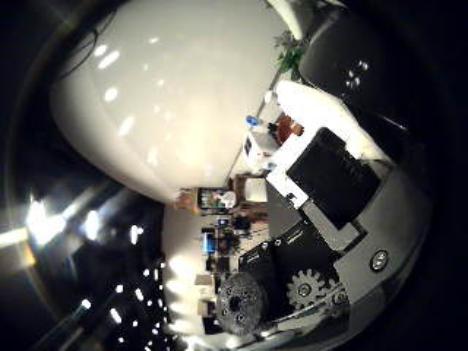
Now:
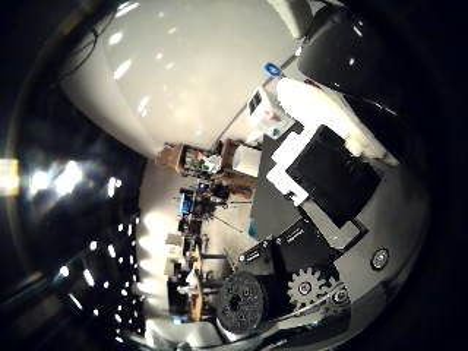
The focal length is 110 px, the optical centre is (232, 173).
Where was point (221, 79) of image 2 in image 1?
[217, 131]
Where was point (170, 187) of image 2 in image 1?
[192, 230]
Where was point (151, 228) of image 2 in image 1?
[178, 272]
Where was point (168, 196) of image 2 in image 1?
[192, 238]
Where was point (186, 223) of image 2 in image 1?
[213, 261]
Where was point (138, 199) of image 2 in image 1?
[161, 244]
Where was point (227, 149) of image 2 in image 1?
[237, 184]
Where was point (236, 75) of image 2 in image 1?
[227, 125]
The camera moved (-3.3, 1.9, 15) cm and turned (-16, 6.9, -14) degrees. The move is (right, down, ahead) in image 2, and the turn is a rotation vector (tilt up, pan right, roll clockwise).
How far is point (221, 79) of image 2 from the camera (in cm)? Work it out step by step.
Match in image 1: (217, 131)
Lens distortion: too large to triangulate
Estimated depth: about 61.6 cm
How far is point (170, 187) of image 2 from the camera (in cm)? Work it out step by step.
Match in image 1: (192, 230)
Lens distortion: too large to triangulate
Estimated depth: about 503.4 cm
